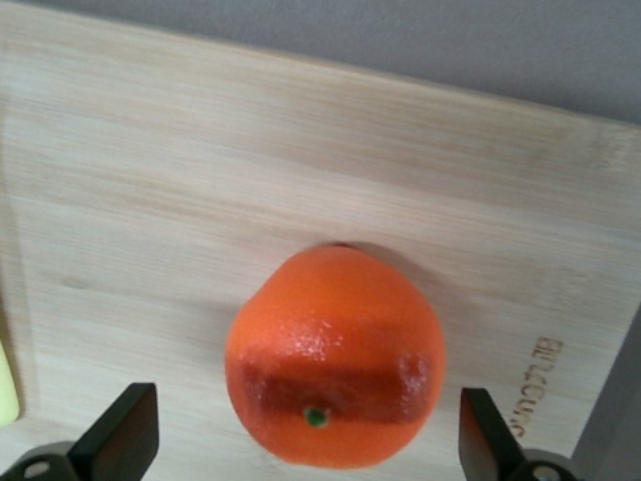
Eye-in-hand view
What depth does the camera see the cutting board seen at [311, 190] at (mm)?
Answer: about 191 mm
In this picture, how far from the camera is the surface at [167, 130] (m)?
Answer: about 0.190 m
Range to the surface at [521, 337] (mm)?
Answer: about 201 mm
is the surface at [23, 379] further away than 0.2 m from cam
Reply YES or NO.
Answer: YES
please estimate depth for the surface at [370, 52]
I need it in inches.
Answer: about 7.1 in
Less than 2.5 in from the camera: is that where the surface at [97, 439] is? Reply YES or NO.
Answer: NO
